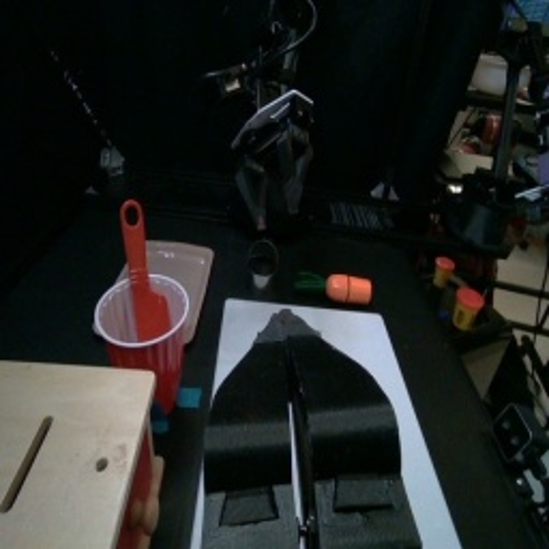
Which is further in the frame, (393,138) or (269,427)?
(393,138)

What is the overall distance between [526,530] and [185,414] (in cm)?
40.6

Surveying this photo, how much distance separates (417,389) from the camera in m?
0.497

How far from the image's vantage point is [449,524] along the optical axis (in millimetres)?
371

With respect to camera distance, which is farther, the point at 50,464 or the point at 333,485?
the point at 50,464

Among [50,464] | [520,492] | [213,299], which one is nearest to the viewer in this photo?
[50,464]

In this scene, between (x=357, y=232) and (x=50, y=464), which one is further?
(x=357, y=232)

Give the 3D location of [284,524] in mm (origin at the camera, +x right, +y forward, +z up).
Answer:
(2, 67, -37)

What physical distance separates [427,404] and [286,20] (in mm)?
481

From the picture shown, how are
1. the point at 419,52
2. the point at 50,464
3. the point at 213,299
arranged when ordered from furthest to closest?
the point at 419,52, the point at 213,299, the point at 50,464

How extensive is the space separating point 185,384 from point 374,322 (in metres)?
0.324

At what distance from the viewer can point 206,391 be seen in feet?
1.492

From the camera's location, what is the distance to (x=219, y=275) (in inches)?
24.89

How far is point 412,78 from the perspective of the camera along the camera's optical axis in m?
0.833

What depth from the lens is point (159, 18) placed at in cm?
81.1

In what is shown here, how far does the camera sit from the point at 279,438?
0.071 m

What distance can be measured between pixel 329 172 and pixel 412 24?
33.1 centimetres

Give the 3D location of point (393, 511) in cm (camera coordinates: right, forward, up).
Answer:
(2.4, 6.7, -3.5)

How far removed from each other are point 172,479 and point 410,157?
822mm

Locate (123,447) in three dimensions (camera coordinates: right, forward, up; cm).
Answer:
(-11.6, 25.5, -9.7)

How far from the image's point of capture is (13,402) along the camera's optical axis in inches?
10.59

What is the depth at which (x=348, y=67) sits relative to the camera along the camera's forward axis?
0.841m

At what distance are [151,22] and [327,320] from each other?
697 mm
